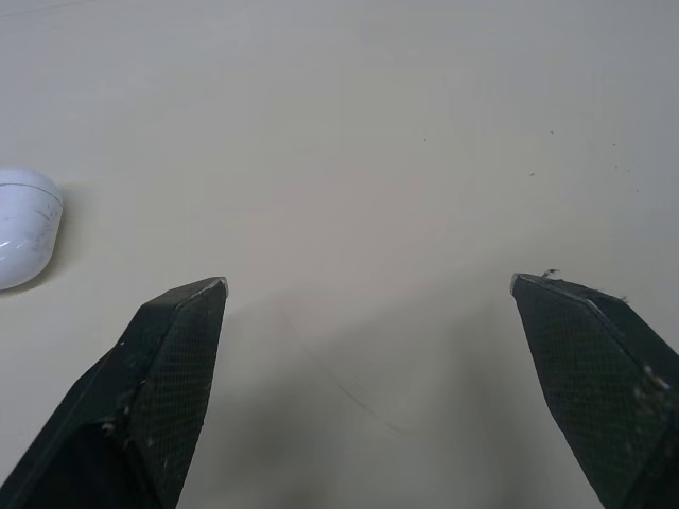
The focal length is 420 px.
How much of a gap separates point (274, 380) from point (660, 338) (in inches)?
3.44

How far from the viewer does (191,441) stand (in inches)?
2.95

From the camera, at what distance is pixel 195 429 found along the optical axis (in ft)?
0.25

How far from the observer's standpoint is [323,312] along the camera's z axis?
0.420 ft

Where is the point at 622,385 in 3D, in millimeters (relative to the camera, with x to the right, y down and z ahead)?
(43, 21, 63)

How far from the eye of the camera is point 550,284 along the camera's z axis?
0.294ft

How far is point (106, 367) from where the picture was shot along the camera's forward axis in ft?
0.20

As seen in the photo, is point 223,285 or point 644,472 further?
point 223,285

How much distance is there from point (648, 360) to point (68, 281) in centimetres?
15.8

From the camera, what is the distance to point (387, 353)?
122mm

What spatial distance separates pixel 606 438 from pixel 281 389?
0.08 m

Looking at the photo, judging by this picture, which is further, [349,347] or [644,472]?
[349,347]

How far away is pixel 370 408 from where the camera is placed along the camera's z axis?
0.11 metres

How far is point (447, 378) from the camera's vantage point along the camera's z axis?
0.12 m

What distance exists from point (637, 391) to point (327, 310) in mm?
83

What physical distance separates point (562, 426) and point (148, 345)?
7.7cm

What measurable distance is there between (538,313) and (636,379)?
30 millimetres

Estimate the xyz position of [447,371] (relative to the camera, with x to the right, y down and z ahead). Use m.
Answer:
(0.030, 0.034, 0.118)

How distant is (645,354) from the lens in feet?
0.20

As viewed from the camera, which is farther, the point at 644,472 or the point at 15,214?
the point at 15,214

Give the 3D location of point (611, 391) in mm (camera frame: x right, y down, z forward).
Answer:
(43, 22, 65)
